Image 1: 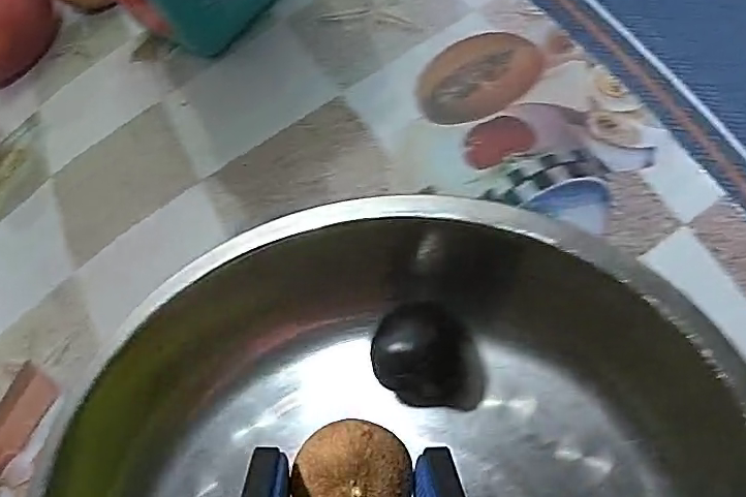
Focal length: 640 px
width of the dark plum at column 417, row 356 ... 2.7 centimetres
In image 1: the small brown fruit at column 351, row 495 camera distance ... 11.5 centimetres
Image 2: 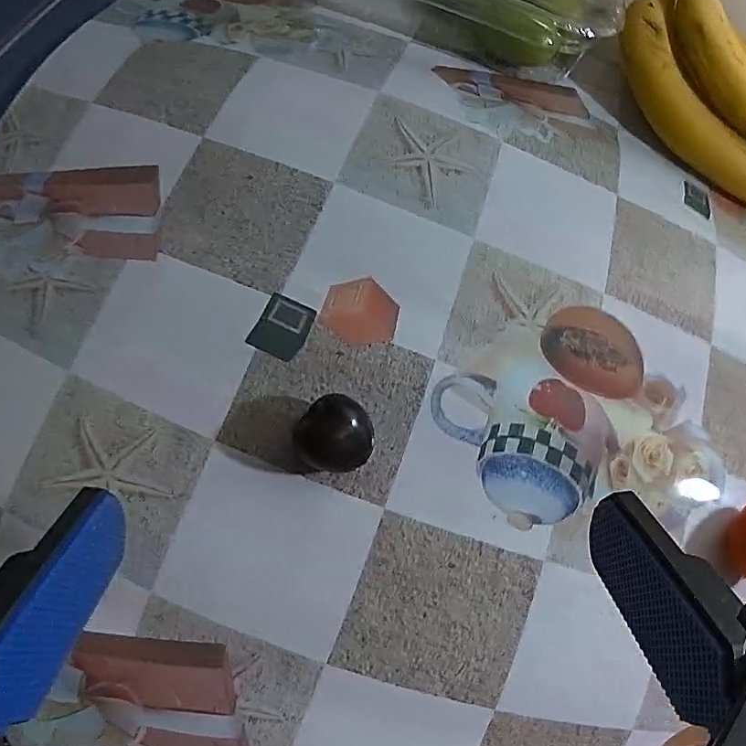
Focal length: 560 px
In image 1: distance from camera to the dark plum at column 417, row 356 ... 17.6 centimetres
